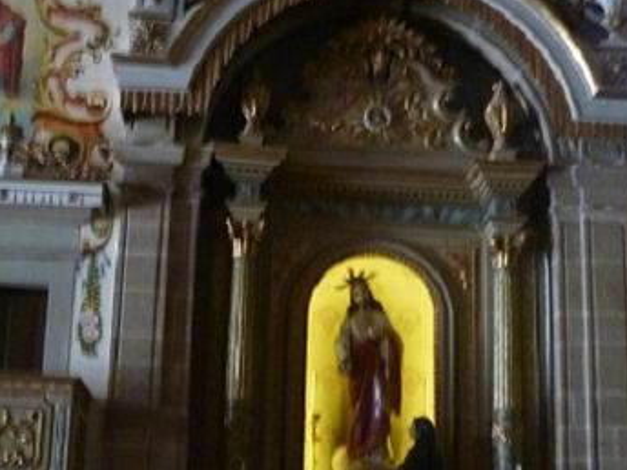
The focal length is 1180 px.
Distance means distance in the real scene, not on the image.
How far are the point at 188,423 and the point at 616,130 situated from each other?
3885mm

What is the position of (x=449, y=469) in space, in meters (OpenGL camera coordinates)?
(0.98, -1.69, -8.42)

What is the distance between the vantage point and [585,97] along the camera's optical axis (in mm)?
9009

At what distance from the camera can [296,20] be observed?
922 cm

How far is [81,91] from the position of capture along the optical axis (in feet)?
29.7

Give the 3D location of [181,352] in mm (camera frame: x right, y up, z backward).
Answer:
(-927, -825, -8260)

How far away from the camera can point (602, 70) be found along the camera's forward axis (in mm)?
9066

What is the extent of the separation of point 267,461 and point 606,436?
2.42 meters

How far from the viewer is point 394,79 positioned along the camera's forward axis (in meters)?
9.32

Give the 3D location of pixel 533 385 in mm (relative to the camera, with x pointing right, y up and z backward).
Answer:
(1619, -1109, -8659)

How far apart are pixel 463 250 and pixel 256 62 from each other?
2156 mm

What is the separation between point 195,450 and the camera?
8295 millimetres

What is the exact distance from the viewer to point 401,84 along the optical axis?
9307 mm

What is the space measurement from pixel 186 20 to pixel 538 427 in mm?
3925

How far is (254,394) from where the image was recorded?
8.38 m

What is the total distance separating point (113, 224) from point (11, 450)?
1973mm

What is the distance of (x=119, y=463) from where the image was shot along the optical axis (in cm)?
796

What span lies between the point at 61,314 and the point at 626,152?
4.37 metres
